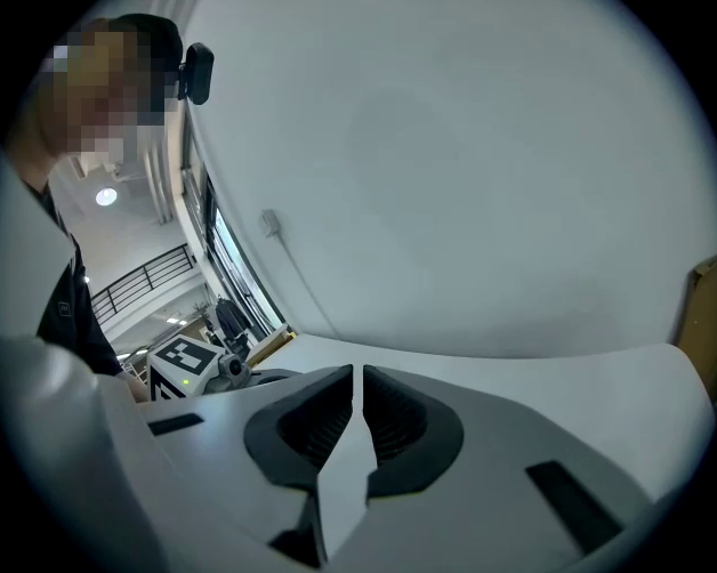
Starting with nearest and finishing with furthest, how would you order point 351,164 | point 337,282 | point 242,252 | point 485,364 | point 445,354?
1. point 485,364
2. point 351,164
3. point 445,354
4. point 337,282
5. point 242,252

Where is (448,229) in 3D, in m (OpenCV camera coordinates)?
(0.162, -0.102, 0.281)

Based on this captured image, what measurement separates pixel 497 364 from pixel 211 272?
4.66 meters

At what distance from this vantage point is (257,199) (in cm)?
57.6

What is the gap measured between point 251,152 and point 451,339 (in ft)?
2.86

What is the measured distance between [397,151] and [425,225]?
147mm

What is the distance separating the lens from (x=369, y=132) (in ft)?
0.87

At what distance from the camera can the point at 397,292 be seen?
41.3 centimetres

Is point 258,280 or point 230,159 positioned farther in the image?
point 258,280

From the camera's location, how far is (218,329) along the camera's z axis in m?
2.99

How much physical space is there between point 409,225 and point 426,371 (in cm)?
27.8

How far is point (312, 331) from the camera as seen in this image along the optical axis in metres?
0.80

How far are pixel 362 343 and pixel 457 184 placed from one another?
0.54m

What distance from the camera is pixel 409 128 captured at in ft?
0.74

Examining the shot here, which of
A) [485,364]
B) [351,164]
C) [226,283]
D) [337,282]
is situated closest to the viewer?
[485,364]

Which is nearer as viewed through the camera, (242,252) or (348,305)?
(348,305)

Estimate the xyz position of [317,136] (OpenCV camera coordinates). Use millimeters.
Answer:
(-96, -351, 322)

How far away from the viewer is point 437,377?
0.841 ft

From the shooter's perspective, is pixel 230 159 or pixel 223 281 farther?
pixel 223 281

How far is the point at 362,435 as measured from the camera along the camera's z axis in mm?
219

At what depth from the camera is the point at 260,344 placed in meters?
0.90

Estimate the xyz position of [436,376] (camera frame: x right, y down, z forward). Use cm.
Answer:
(13.3, 15.4, 26.0)

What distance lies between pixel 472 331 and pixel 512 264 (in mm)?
173
